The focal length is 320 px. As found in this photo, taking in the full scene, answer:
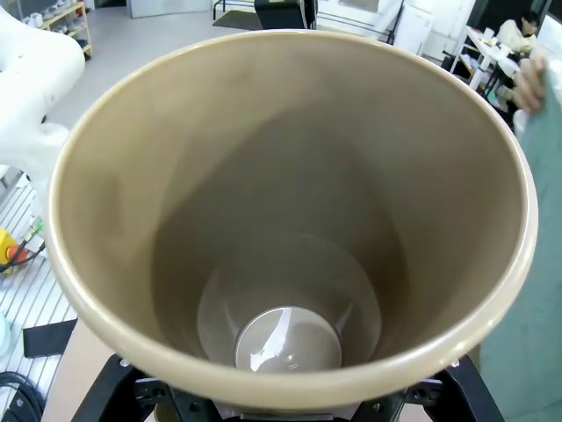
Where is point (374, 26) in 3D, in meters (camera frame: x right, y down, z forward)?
(1.020, -2.190, 3.087)

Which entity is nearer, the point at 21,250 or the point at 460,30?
the point at 21,250

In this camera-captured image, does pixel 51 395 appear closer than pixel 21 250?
Yes

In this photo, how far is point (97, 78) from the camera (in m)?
2.254

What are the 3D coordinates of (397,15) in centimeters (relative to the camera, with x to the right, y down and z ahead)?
(121.8, -220.7, 282.2)

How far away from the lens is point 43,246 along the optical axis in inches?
20.25

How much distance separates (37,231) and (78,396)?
385mm

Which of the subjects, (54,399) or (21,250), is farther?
(21,250)

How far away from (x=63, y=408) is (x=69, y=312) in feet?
0.818

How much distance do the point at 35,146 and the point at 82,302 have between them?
1.641 feet

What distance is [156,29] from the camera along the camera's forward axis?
290.5 centimetres

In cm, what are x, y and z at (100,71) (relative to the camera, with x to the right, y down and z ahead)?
(-166.8, -132.8, 232.7)

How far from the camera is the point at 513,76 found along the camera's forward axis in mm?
1699

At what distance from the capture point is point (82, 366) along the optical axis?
0.329m

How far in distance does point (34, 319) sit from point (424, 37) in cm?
378.7

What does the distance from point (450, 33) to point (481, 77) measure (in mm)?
1337

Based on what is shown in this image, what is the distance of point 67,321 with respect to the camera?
0.480m

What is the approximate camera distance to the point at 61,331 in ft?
1.527

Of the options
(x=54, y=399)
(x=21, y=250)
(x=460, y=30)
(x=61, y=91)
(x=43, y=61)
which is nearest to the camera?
(x=54, y=399)

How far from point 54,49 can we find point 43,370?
55.9cm

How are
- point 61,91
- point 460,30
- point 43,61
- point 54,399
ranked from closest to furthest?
point 54,399 < point 43,61 < point 61,91 < point 460,30

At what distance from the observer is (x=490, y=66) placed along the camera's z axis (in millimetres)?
1873

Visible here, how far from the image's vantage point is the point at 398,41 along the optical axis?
9.781 feet
